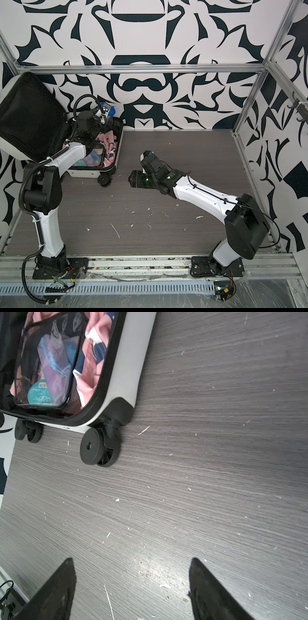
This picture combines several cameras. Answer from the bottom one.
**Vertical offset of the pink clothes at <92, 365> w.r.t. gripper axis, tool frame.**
Up by 9.6 cm.

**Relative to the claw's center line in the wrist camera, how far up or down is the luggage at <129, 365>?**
Up by 9.7 cm.

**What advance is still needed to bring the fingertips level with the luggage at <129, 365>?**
22.0 cm.

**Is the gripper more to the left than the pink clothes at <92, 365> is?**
No.

